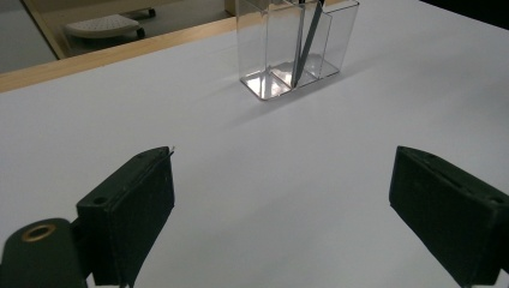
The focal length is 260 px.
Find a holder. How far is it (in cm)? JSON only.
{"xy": [292, 33], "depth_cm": 25.6}
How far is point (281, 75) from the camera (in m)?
0.29
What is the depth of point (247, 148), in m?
0.25
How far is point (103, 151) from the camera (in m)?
0.25
